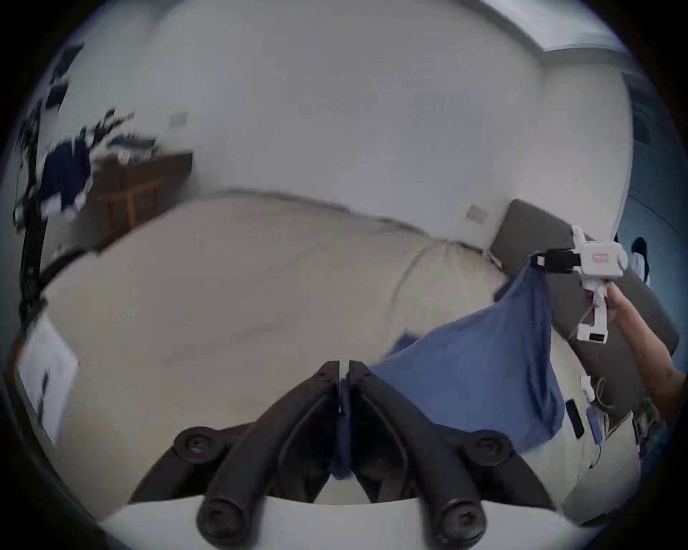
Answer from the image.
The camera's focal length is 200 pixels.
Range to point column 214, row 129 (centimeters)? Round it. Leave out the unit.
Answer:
90
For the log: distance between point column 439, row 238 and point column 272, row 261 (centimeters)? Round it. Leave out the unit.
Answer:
118
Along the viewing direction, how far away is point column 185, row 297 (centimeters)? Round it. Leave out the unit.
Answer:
37
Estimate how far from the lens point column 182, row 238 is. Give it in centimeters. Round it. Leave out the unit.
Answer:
54
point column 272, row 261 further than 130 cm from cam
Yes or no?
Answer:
No.
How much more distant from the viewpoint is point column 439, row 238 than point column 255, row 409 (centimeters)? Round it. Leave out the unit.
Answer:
108
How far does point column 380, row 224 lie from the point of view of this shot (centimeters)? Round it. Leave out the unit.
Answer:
116
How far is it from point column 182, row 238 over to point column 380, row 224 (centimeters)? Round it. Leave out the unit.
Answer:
99
